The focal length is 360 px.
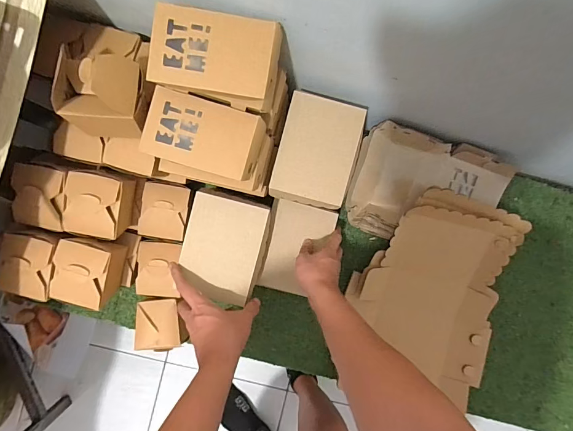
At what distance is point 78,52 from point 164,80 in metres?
0.234

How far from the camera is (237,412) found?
3.738 feet

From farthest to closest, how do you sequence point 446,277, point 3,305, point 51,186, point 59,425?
point 59,425, point 3,305, point 446,277, point 51,186

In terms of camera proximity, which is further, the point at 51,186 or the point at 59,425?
the point at 59,425

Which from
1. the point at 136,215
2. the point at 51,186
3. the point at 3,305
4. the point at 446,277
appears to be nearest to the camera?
the point at 51,186

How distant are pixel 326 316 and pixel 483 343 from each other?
1.442 ft

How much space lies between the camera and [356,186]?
720 millimetres

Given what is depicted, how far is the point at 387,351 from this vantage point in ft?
1.343

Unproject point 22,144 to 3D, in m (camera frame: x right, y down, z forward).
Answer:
(-0.489, -0.131, 0.673)

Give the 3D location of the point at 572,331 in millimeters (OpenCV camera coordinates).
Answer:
(601, 243, 764)

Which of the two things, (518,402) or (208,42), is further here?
(518,402)

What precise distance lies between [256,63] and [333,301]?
1.064ft

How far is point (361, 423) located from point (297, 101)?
1.505 feet

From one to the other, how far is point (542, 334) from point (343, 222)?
1.572ft

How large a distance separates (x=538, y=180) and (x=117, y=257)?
2.802 feet

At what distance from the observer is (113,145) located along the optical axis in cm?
57.5

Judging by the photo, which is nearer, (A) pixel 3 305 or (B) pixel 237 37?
(B) pixel 237 37

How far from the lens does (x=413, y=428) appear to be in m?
0.333

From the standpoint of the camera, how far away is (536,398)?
770 millimetres

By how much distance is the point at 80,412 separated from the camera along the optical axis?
118.8cm

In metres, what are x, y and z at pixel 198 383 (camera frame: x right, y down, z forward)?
(-0.106, 0.203, 0.440)

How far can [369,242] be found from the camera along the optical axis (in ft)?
2.437

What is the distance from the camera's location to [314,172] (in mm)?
602
